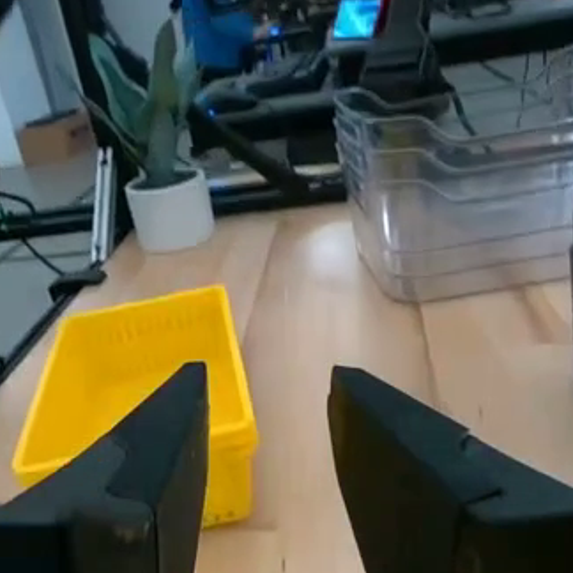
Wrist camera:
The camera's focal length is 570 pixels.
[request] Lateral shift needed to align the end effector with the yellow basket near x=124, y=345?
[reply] Left 8.0 cm.
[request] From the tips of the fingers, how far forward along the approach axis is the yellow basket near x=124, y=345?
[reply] Approximately 26.9 cm.
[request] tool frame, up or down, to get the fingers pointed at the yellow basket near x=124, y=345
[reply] Down.
